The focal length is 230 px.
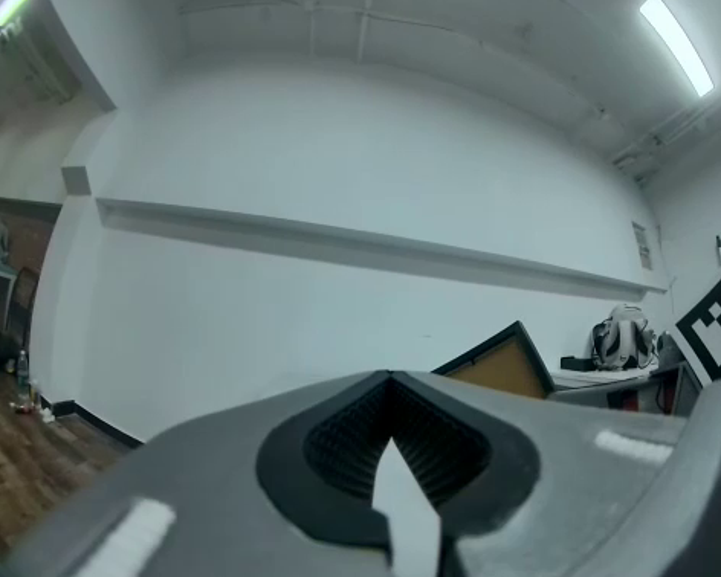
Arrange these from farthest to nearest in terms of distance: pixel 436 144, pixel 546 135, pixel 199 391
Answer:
pixel 546 135 → pixel 436 144 → pixel 199 391

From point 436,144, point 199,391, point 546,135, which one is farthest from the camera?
point 546,135

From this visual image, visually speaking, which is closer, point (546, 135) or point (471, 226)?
point (471, 226)

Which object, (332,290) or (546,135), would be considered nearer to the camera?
(332,290)

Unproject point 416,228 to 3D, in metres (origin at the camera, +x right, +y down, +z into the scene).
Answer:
(0.277, -0.300, 1.096)

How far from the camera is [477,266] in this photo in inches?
48.59

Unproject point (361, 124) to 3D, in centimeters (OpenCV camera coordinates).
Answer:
(-1.5, -96.5, 115.6)

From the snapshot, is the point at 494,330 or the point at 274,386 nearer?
the point at 274,386

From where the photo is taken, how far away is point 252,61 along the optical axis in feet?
3.821

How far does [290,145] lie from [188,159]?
603 mm

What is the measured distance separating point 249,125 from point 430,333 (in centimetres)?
155.1

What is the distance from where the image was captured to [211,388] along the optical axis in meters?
1.030

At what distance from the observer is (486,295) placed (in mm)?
1216

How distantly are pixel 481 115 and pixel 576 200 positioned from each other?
3.366 feet

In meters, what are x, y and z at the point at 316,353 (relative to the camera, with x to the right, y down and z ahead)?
(-0.209, 0.312, 1.102)

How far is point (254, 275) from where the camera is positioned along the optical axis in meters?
1.121

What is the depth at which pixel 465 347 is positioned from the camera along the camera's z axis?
3.838 ft

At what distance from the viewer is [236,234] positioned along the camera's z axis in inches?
44.76

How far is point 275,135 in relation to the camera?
109.6 centimetres

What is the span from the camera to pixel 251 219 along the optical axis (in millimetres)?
1061

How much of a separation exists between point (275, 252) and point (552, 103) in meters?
2.493

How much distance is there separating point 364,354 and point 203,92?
1973 mm

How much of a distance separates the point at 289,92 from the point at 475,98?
55.74 inches
